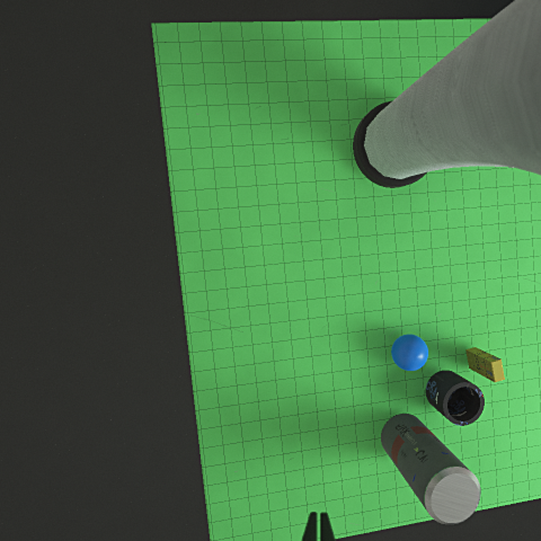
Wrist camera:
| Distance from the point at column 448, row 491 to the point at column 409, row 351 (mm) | 139 |
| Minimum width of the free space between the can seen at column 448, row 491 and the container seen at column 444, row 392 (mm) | 22 |
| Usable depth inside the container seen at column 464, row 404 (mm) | 45 |
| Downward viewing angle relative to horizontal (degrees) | 84 |
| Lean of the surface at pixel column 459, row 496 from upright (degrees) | 90 |
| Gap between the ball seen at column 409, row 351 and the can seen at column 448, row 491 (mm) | 55 |
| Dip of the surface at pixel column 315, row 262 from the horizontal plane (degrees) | 0 |
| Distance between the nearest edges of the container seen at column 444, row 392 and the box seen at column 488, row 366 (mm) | 15 |
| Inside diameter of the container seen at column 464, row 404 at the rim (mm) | 38 |
